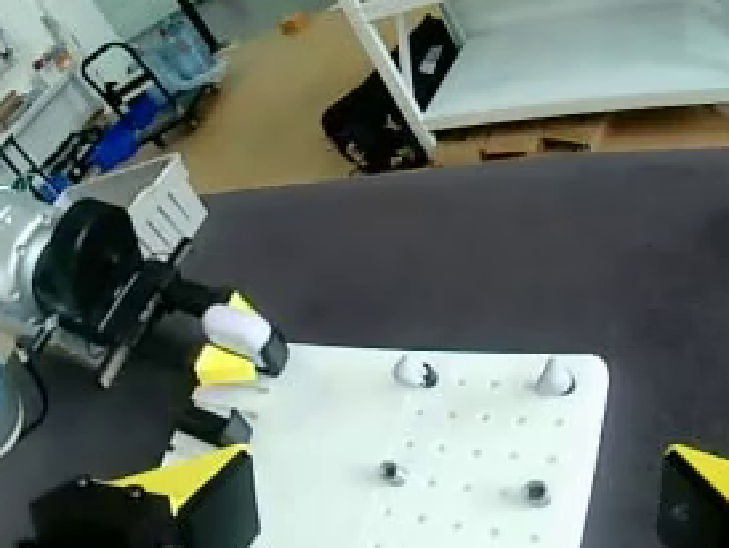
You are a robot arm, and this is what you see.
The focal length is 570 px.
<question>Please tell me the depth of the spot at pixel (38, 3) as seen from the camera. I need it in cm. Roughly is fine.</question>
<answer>Approximately 385 centimetres.</answer>
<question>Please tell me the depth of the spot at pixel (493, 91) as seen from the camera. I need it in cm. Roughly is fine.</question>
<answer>Approximately 161 centimetres.</answer>
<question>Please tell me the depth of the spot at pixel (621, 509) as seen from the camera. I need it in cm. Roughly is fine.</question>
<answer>Approximately 22 centimetres.</answer>
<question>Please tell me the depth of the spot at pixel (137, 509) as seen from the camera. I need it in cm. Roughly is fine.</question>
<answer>Approximately 7 centimetres.</answer>
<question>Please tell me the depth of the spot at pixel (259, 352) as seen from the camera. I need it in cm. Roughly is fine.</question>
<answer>Approximately 36 centimetres.</answer>
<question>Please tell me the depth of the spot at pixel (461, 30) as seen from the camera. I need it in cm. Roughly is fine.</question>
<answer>Approximately 192 centimetres.</answer>
